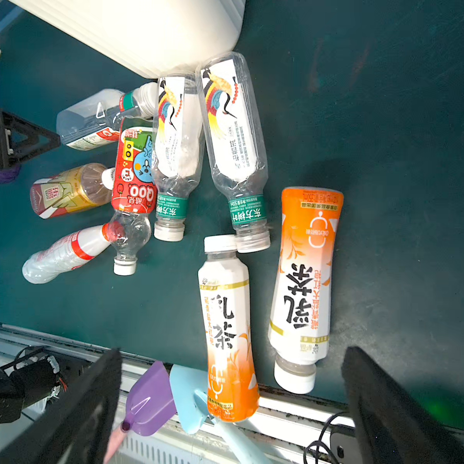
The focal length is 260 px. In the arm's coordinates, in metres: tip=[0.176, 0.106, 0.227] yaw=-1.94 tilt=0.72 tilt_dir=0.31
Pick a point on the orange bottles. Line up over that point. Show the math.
Orange bottles: pixel (304, 273)
Going straight down, the gripper lands at: (311, 284)
Error right in the picture ≈ -0.006 m
Error up in the picture ≈ 0.010 m
Picture right, in the arm's axes = (cos(yaw), sin(yaw)) = (cos(-1.94), sin(-1.94)) = (-0.361, -0.933)
Picture up, in the arm's axes = (-sin(yaw), cos(yaw)) = (0.933, -0.361)
Move = error right * picture right + error up * picture up = -0.006 * (-0.361, -0.933) + 0.010 * (0.933, -0.361) = (0.011, 0.002) m
Goal = tip + move = (0.176, 0.106) + (0.011, 0.002) = (0.187, 0.108) m
Length of the move = sqrt(0.011^2 + 0.002^2) = 0.011 m
Lined up before moving (within 0.02 m)? 0.011 < 0.02, so yes
